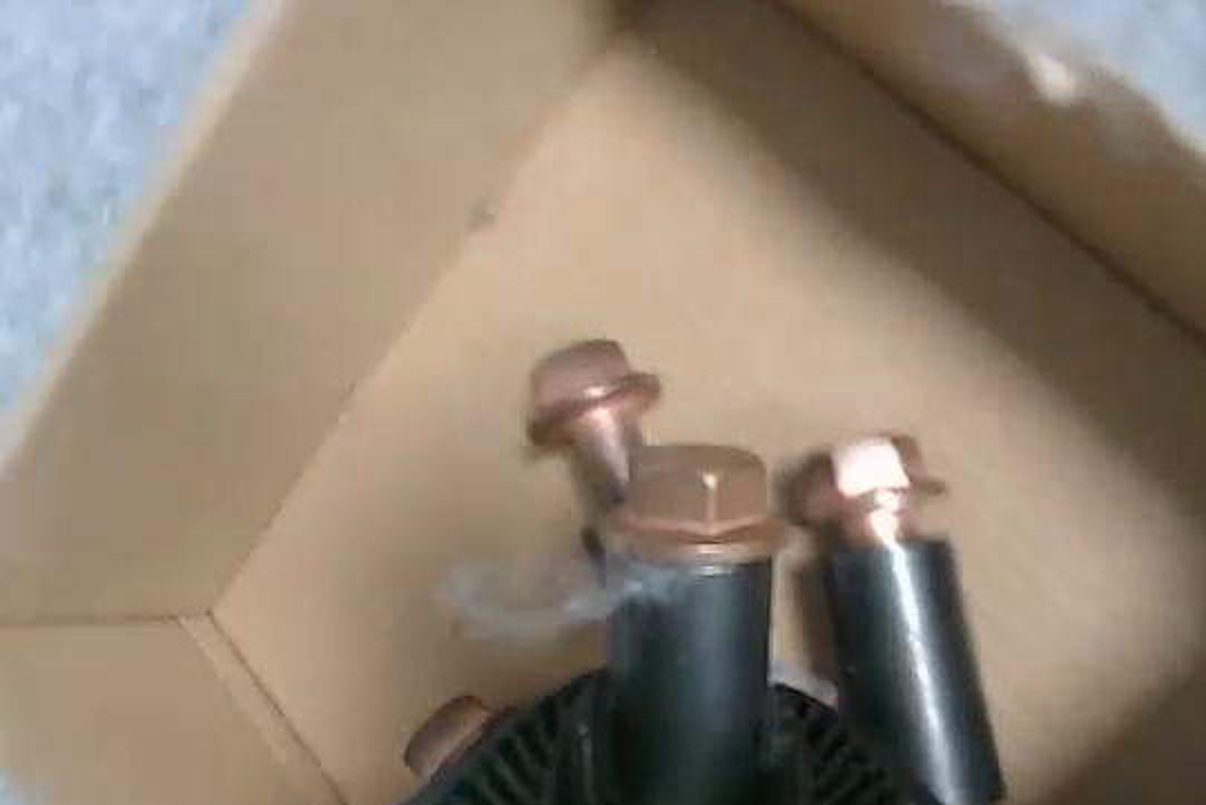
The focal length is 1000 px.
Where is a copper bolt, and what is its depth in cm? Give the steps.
Pixel: (701, 505)
Edges: (627, 502), (770, 502)
Apparent span = 770 - 627 = 143 px
Physical span ≈ 1.6 cm
Distance from the camera = focal length · physical span / apparent span = 1000 · 1.6 / 143 = 11.2 cm
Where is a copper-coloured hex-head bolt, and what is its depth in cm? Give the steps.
Pixel: (863, 489)
Edges: (869, 435), (869, 545)
Apparent span = 545 - 435 = 110 px
Physical span ≈ 1.4 cm
Distance from the camera = focal length · physical span / apparent span = 1000 · 1.4 / 110 = 12.7 cm
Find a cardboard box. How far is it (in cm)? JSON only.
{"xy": [850, 206], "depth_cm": 14.7}
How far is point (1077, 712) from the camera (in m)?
0.132
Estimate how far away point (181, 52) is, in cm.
21.2
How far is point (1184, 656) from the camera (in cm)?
12.7
